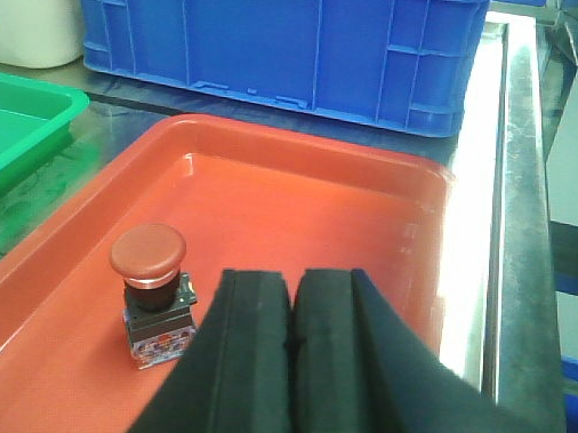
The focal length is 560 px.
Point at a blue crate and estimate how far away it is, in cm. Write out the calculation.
Pixel: (354, 35)
Endpoints: (81, 3), (476, 46)
Apparent size = √((476 - 81)² + (46 - 3)²) = 397 px
Physical size ≈ 39.5 cm
Depth = focal length · physical size / apparent size = 560 · 39.5 / 397 = 55.7 cm
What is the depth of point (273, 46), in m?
0.541
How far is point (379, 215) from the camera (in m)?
0.435
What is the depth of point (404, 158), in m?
0.448
